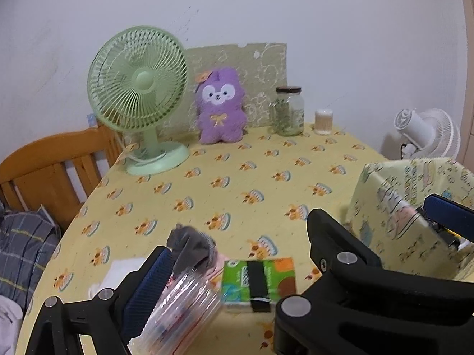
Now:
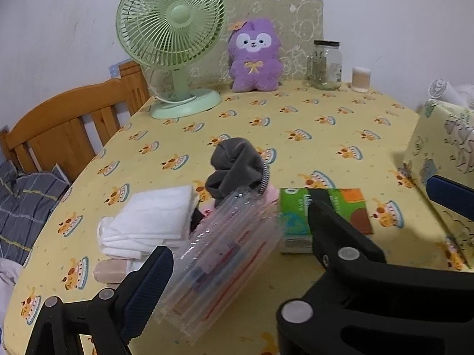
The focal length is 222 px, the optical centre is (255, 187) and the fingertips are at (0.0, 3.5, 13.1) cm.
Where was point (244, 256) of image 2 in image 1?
[193, 318]
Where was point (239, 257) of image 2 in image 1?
[189, 318]
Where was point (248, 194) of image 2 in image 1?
[193, 273]
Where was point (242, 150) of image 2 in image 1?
[188, 238]
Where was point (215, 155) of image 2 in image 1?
[170, 240]
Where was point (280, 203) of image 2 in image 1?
[223, 274]
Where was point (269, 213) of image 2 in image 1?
[210, 286]
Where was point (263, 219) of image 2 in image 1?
[206, 291]
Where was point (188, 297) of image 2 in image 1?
[157, 344]
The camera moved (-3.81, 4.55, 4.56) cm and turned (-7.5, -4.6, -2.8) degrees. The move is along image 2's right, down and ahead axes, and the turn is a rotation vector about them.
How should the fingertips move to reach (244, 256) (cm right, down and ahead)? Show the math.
In image 1: (193, 318)
Lens distortion: too large to triangulate
Estimated depth ≈ 12.7 cm
Right of the camera ≈ -0.6 cm
Down from the camera ≈ 4.1 cm
Offset = (right, down, depth) - fingertips = (-0.6, 4.1, 12.7) - (0.0, 3.5, 13.1) = (-0.6, 0.6, -0.4) cm
Is that point where the fingertips would close? yes
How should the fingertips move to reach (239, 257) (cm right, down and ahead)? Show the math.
In image 1: (189, 318)
Lens distortion: too large to triangulate
Estimated depth ≈ 12.6 cm
Right of the camera ≈ -1.0 cm
Down from the camera ≈ 4.1 cm
Offset = (right, down, depth) - fingertips = (-1.0, 4.1, 12.6) - (0.0, 3.5, 13.1) = (-1.0, 0.6, -0.5) cm
Is that point where the fingertips would close? yes
